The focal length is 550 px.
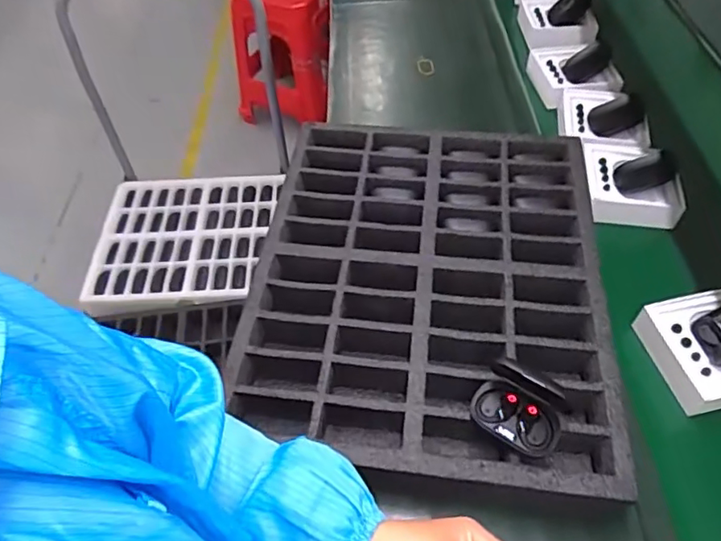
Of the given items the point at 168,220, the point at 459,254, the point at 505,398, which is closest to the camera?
the point at 505,398

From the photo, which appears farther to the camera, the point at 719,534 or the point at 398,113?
the point at 398,113

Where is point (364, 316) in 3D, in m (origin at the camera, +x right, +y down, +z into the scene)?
(0.005, 0.056, 0.669)

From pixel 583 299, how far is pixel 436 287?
177mm

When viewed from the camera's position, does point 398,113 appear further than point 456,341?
Yes

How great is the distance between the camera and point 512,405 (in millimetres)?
560

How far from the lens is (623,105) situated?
925 mm

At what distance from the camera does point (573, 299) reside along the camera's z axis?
26.26 inches

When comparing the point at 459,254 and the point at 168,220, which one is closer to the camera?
the point at 459,254

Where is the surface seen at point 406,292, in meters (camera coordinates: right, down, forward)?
(0.058, 0.028, 0.687)

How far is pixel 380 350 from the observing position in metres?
0.653

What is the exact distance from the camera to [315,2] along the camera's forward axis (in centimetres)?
195.5

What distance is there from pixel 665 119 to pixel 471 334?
2.516 feet

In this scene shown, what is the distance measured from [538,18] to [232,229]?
0.964 m

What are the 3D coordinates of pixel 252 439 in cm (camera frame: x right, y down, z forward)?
(-8.2, 12.8, 41.8)

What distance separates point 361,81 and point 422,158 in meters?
0.398

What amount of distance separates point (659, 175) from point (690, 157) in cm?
31.9

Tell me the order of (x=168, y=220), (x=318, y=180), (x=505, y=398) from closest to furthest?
(x=505, y=398) < (x=318, y=180) < (x=168, y=220)

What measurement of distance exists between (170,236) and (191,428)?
4.238 feet

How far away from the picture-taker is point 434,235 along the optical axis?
0.740 metres

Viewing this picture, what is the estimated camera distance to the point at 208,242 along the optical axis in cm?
156.6

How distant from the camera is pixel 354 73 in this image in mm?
1189

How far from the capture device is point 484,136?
857 mm
